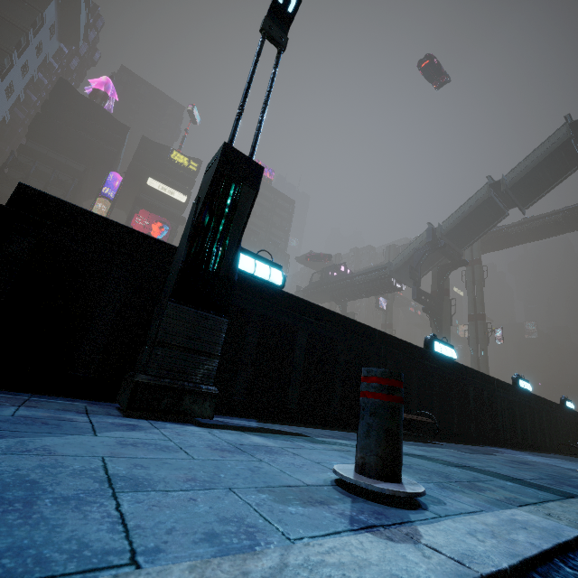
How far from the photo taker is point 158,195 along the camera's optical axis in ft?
189

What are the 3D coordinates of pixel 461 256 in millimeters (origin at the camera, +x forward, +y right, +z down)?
(36031, 21450, -3997)

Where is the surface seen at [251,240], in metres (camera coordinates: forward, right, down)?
(66.44, -8.62, -11.11)

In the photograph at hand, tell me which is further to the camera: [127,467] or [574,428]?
[574,428]

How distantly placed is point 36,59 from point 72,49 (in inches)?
1078

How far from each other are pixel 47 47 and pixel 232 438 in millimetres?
93323

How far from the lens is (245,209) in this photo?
12.0 ft

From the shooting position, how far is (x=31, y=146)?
46.9m

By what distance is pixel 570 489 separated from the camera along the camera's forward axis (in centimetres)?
268

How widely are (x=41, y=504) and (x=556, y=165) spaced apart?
40.4m

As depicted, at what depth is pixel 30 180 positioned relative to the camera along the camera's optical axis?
46.0 metres

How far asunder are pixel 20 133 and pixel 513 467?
101 meters

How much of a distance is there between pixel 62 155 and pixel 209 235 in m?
63.1

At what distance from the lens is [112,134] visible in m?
54.7

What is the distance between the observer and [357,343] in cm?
548

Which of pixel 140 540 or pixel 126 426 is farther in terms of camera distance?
pixel 126 426

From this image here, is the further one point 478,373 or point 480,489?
point 478,373

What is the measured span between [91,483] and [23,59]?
84760 millimetres

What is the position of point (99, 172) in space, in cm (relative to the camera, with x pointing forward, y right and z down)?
(5569, -3646, -2236)

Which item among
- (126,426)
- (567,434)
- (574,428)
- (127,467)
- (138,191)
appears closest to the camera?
(127,467)

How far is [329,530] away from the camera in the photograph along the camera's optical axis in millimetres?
932

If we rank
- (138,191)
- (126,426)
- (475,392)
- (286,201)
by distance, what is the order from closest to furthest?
1. (126,426)
2. (475,392)
3. (138,191)
4. (286,201)

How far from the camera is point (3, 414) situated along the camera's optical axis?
1.72 m
